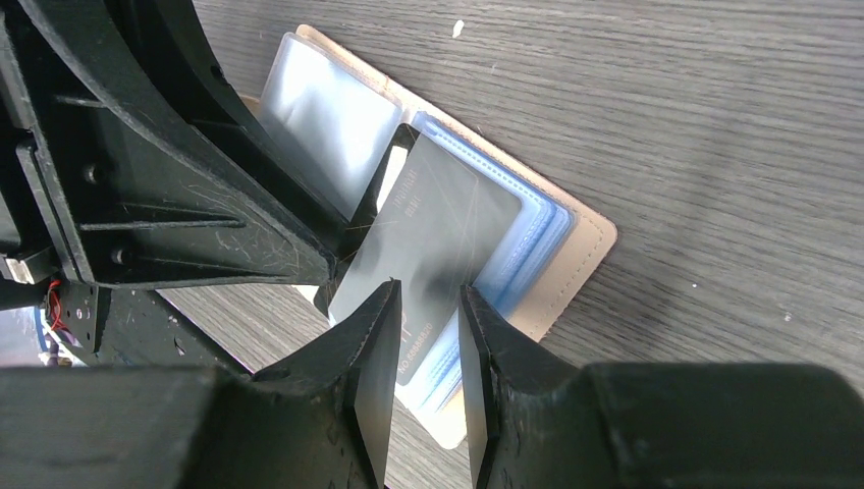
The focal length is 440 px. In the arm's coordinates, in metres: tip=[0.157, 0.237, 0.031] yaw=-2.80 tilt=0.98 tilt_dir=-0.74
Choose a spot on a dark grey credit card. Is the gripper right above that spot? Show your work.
Dark grey credit card: at (448, 213)
Spot straight below the gripper: (443, 291)
Error right in the image ≈ 0.002 m
Error up in the image ≈ 0.028 m
Image right, in the arm's axes = (cos(yaw), sin(yaw)) = (cos(-2.80), sin(-2.80)) = (-0.942, -0.335)
Image up, in the arm's axes = (-sin(yaw), cos(yaw)) = (0.335, -0.942)
Move = error right × image right + error up × image up = 0.002 × (-0.942, -0.335) + 0.028 × (0.335, -0.942) = (0.007, -0.027) m
New position = tip + move = (0.157, 0.237) + (0.007, -0.027) = (0.164, 0.210) m
Length of the move = √(0.007² + (-0.027)²) = 0.028 m
Lined up (within 0.02 m)? 0.028 ≥ 0.02, so no
